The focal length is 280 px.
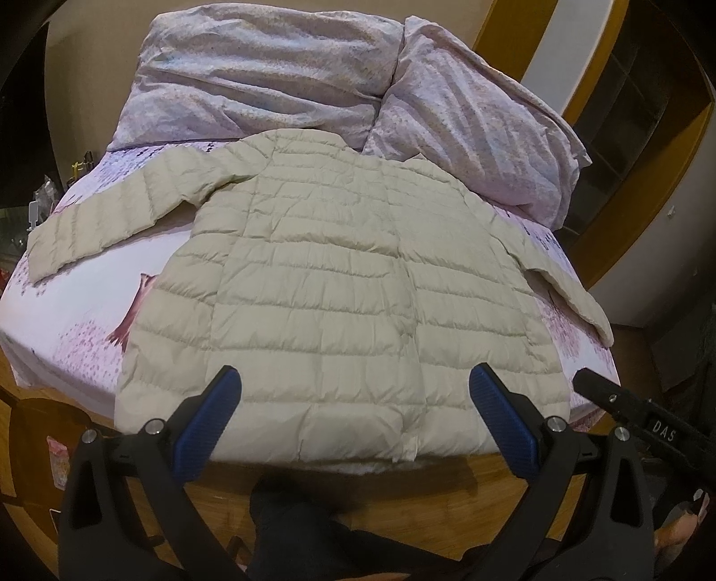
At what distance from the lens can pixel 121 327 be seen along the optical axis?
0.210 metres

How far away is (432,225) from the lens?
424 millimetres

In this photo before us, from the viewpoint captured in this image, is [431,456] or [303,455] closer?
[303,455]

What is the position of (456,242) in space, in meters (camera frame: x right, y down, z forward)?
(0.154, -0.077, 0.407)

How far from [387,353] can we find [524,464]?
19.2 centimetres

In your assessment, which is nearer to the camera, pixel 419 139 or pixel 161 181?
pixel 161 181

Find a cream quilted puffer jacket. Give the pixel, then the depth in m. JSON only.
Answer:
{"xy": [331, 286], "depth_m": 0.282}

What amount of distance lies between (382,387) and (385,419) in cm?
2.9

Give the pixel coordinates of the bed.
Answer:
(62, 313)

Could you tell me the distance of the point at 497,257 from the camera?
0.425 meters

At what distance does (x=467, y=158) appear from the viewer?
0.529 metres

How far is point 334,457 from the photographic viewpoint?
0.202 metres

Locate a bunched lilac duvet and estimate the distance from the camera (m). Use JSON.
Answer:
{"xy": [278, 75], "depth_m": 0.403}

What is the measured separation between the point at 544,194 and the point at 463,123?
0.310 meters

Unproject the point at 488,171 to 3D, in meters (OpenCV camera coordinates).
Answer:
(0.306, -0.281, 0.547)

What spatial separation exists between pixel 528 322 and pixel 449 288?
0.145 m

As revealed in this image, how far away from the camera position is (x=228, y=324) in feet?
0.765

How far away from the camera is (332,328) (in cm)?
25.5

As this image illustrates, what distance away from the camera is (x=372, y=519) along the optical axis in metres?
0.725

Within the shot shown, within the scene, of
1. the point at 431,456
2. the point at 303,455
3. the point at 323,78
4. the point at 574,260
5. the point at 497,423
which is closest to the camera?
the point at 497,423
